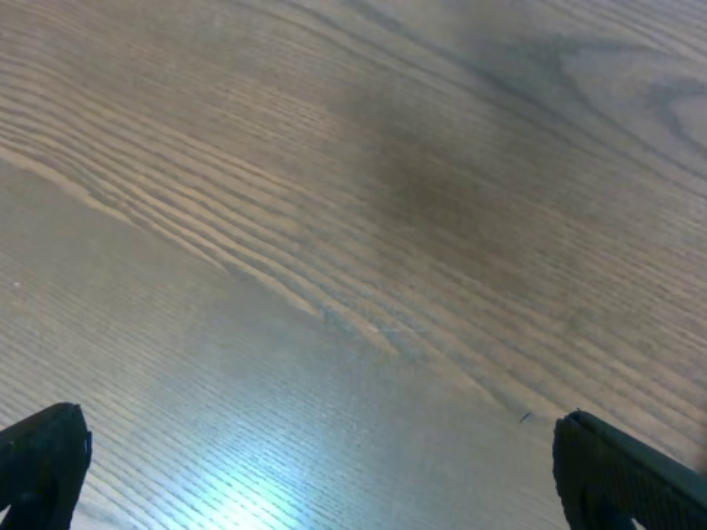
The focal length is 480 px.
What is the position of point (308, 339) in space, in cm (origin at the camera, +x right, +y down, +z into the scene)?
(-3.2, 5.2, 33.3)

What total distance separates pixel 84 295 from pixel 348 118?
236 mm

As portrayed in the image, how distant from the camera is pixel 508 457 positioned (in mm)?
318

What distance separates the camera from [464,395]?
32.5 cm

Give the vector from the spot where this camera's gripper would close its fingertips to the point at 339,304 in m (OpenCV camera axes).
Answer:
(-0.003, -0.006, 0.242)

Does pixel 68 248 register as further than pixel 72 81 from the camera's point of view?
No

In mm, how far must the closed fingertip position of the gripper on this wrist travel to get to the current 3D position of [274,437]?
246

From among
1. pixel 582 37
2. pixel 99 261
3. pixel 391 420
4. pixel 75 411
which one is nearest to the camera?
pixel 75 411

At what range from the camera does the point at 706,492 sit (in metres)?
0.066

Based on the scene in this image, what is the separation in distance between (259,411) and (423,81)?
10.59 inches

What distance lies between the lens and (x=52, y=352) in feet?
1.094

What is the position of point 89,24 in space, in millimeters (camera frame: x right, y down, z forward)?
(-219, -200, 380)

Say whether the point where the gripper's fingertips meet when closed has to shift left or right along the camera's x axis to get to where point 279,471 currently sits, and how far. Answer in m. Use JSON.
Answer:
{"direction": "left", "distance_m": 0.043}

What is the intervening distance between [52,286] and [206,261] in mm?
119

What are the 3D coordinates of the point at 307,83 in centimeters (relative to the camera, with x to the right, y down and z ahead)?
(-3.6, -14.0, 36.6)

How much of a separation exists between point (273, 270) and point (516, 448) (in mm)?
203

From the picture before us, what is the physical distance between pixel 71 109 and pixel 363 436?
33.6 centimetres

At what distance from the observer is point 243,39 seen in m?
0.374

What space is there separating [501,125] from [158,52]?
274mm

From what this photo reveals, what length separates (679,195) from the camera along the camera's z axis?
13.62 inches

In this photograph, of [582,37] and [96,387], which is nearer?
[96,387]

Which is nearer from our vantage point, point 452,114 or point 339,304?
point 339,304

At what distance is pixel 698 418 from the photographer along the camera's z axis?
1.052ft

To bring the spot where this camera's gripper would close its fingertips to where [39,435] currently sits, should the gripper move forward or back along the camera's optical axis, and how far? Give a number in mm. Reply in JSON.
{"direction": "back", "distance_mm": 18}

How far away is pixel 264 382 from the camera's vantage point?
0.328 m

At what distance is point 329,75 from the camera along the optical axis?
0.367 metres

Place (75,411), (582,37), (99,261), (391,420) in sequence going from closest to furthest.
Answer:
(75,411), (391,420), (99,261), (582,37)
